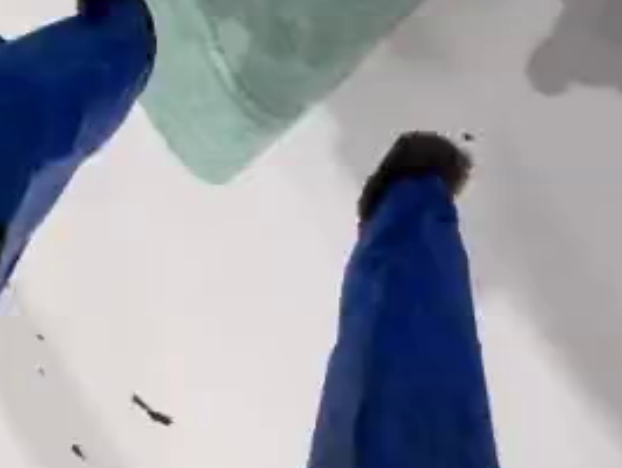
What distance separates the spot at pixel 553,249 from the camera in centimeters?
~15.9 cm
Give the depth of the spot at pixel 508,122 relative to the camera. Give it in centimeters.
~15.6 cm
From the camera's point of view, is the spot at pixel 286,319 or the spot at pixel 590,127 farther away?
the spot at pixel 286,319
Which of the spot at pixel 192,434 and the spot at pixel 541,204 is at the greater distance from the camera?
the spot at pixel 192,434
Quick check: how far is the spot at pixel 508,122 from the spot at pixel 541,204 in centimeters?
~1.2 cm
How far away does the spot at pixel 515,256 sit from the point where this was shot in centimeters?
~16.4 cm
Give an estimate of the distance between the spot at pixel 286,319 and the spot at pixel 590,127. Give it in centimeters.
~7.3 cm
